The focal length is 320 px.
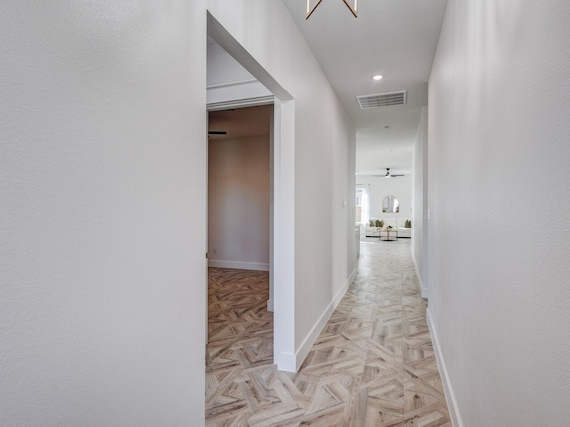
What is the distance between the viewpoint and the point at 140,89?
99cm

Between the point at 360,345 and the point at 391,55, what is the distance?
8.50 ft

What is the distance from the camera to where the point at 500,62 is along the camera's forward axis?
3.33ft

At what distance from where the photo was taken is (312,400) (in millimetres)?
2001

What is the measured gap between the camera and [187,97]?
1202 mm

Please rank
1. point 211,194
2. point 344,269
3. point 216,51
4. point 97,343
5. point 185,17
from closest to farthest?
point 97,343 → point 185,17 → point 216,51 → point 344,269 → point 211,194

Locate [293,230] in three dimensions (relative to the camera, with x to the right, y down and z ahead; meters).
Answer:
(0.06, 0.12, 2.34)

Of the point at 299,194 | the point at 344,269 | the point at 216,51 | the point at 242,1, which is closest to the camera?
the point at 242,1

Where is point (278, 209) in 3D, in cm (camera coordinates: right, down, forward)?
(-4, -3, 241)

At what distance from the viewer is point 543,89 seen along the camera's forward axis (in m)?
0.71

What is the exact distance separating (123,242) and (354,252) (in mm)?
4994

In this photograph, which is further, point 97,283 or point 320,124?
point 320,124

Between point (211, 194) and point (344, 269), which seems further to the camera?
point (211, 194)

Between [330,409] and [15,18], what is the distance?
2.16 meters

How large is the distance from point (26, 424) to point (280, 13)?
228cm

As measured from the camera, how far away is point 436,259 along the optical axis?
2725mm

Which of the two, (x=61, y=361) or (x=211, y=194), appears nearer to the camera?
(x=61, y=361)

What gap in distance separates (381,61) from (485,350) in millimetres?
2650

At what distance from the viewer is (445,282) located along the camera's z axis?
2.19 metres

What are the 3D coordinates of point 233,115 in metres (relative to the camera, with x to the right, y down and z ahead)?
(-0.76, -1.46, 4.81)

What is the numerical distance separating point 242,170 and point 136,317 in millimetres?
5597

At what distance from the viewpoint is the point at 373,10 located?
2192 millimetres

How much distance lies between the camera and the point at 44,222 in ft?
2.40
